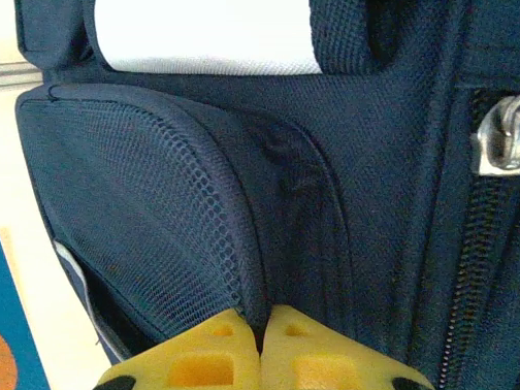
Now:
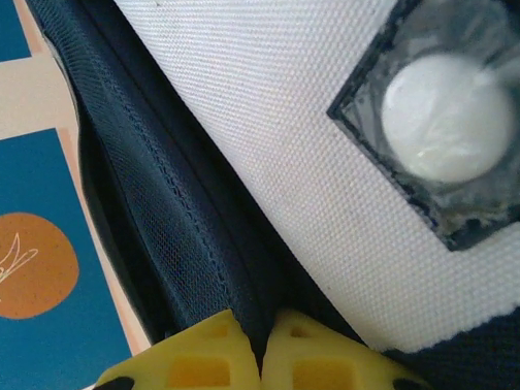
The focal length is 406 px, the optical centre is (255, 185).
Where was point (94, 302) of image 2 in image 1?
out of view
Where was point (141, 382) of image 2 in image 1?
on the gripper
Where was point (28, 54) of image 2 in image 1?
out of view
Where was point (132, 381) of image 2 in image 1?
on the gripper
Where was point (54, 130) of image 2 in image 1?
out of view
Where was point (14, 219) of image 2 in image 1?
out of view
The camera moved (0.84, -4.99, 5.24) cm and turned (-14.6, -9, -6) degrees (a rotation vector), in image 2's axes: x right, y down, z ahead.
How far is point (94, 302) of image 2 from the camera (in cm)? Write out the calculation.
In image 1: out of view, so can't triangulate
Depth by eye ≈ 65.4 cm
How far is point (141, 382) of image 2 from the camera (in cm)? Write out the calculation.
In image 1: it moves with the camera, so can't triangulate
Depth by eye ≈ 6.2 cm
